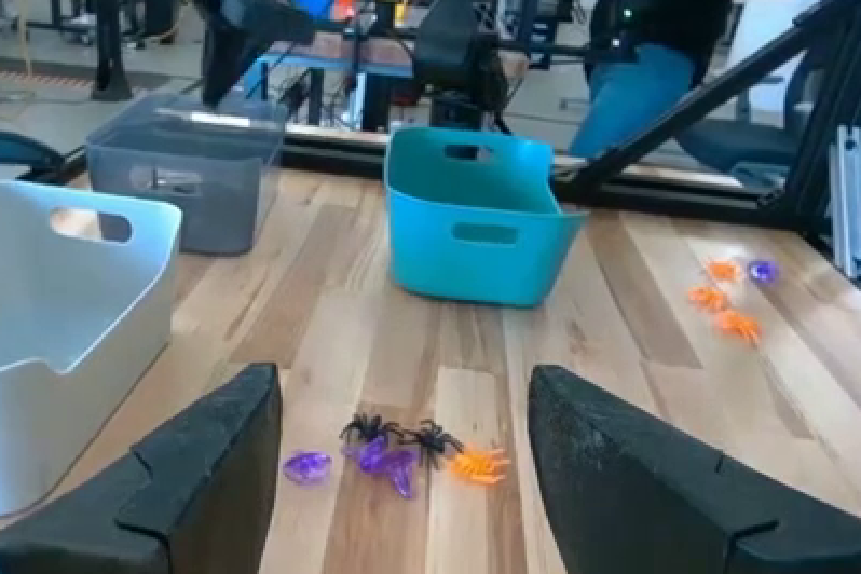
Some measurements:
Operator: How should I move, left or right, to get my gripper in line with the black spider located at column 426, row 436? Answer in a sentence.
Robot: To line up with the black spider located at column 426, row 436, the gripper must shift right.
Operator: Compute the lateral displacement of the teal bin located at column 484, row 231 from the center of the fingertips. Give it in centimeters. Answer in a sentence.
Robot: Laterally, the teal bin lies away from the gripper tips by 8.2 cm right.
Operator: After a 50 cm push forward along its pointing axis, is the end effector still shy of the black spider located at column 426, row 436? Write 1 for yes and 0 for no.
Robot: 0
Operator: tcp to the teal bin along the approach axis, how far
Give it in centimeters. Answer in a sentence.
Robot: Along the tool axis, the teal bin sits beyond the tool tip by 36.8 cm.
